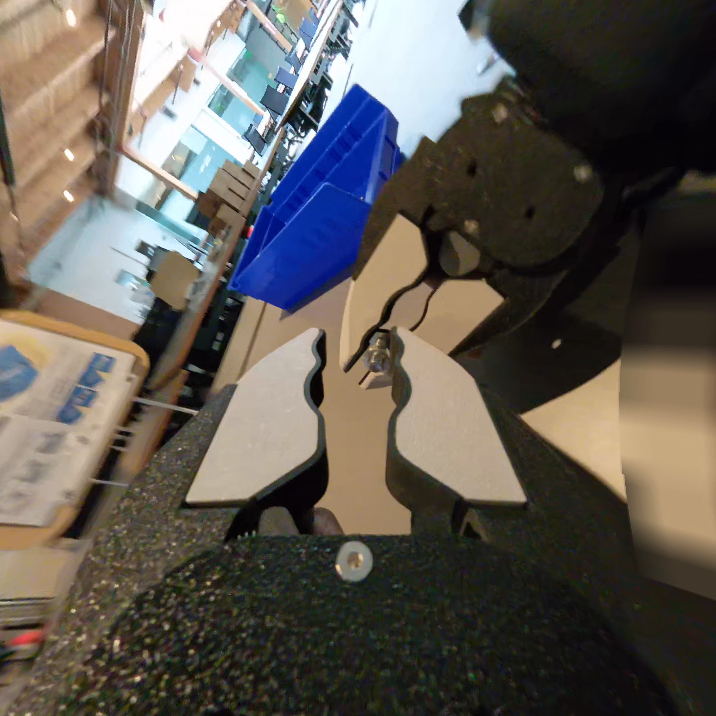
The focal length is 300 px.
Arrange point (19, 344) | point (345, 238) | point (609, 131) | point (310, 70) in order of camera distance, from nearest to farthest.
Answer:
point (609, 131) < point (345, 238) < point (19, 344) < point (310, 70)

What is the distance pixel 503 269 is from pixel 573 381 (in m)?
0.08

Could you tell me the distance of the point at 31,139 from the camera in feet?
15.20

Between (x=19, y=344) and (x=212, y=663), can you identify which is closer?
(x=212, y=663)

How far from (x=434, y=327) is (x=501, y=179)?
0.07m

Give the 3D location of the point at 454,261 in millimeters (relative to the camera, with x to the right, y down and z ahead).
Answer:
(54, -54, 166)

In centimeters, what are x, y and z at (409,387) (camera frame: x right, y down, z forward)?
(1.6, 0.9, 9.5)

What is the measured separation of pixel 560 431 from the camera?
0.522 ft

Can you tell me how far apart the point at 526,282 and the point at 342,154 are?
47.6cm

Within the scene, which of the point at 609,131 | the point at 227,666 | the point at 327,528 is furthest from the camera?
the point at 327,528

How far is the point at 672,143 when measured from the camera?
0.12 metres

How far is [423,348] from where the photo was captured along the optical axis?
114mm

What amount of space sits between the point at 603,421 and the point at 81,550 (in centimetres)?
240.4

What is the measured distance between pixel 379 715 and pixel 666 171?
0.746 ft

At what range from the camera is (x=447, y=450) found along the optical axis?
7.4 centimetres

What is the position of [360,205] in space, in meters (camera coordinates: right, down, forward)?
(0.004, -0.170, 0.334)

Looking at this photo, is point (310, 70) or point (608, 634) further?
point (310, 70)

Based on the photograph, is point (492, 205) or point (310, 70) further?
point (310, 70)

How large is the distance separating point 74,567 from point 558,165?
2.46 metres

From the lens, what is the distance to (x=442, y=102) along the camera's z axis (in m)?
0.42

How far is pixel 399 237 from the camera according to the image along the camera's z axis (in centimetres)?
14.9

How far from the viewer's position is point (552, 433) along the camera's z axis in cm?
16.1

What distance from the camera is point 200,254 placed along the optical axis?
4.11 m
